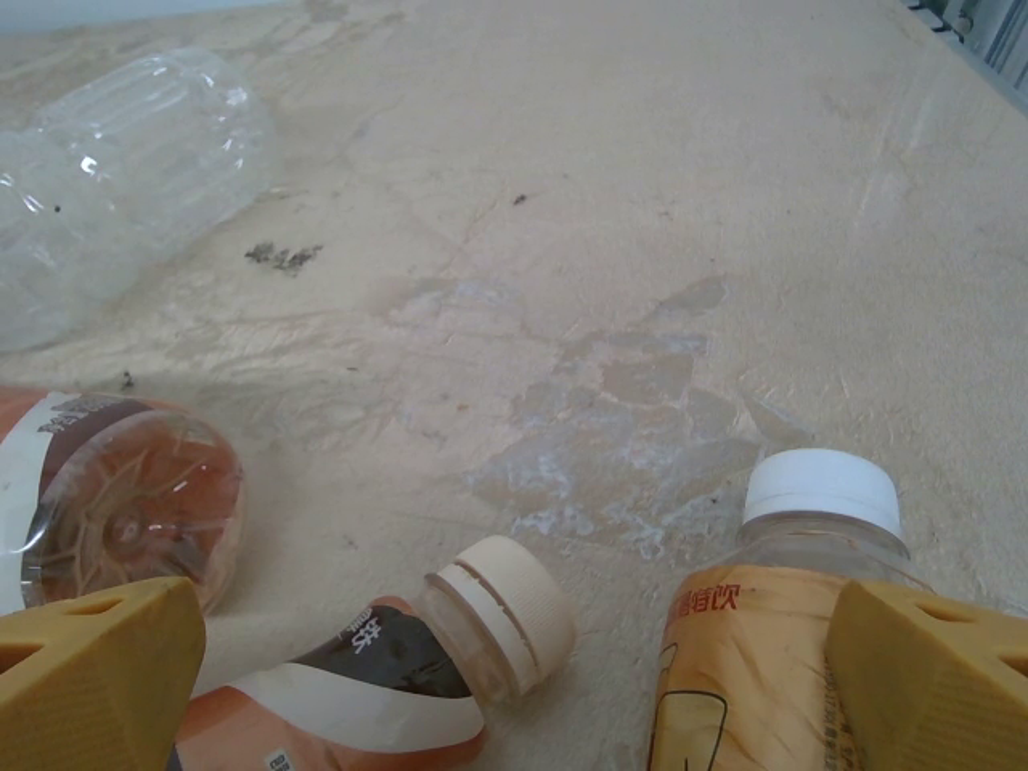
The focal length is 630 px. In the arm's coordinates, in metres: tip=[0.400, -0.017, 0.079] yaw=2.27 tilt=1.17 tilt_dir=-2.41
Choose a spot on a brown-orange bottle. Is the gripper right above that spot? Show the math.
Brown-orange bottle: at (119, 489)
Going straight down, the gripper lands at: (531, 688)
Gap right in the picture ≈ -0.082 m
Gap up in the picture ≈ 0.031 m
Picture right, in the arm's axes = (cos(yaw), sin(yaw)) = (cos(2.27), sin(2.27)) = (-0.644, 0.765)
Picture up, in the arm's axes = (-sin(yaw), cos(yaw)) = (-0.765, -0.644)
Move = gap right × picture right + gap up × picture up = -0.082 × (-0.644, 0.765) + 0.031 × (-0.765, -0.644) = (0.029, -0.083) m
New position = tip + move = (0.400, -0.017) + (0.029, -0.083) = (0.429, -0.100) m
Length of the move = √(0.029² + (-0.083)²) = 0.088 m
Lined up (within 0.02 m)? 0.088 ≥ 0.02, so no
